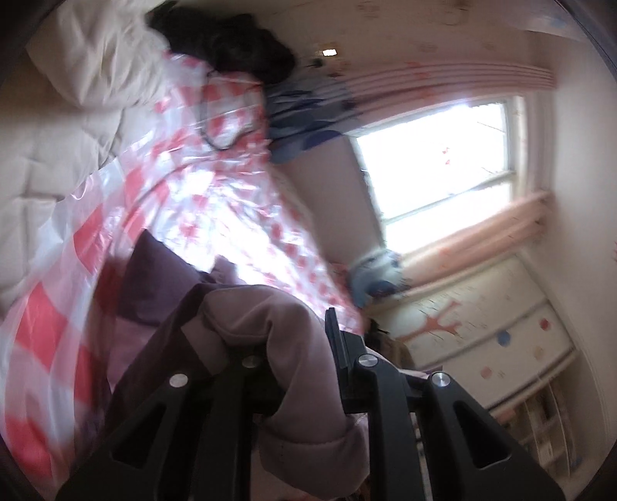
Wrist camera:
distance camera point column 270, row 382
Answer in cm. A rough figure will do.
8 centimetres.
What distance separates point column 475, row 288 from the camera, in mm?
1706 millimetres.
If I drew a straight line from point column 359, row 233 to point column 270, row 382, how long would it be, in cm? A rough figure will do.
150 centimetres.
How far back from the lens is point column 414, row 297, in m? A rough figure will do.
1.95 metres.
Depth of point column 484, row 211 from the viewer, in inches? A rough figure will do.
54 inches.
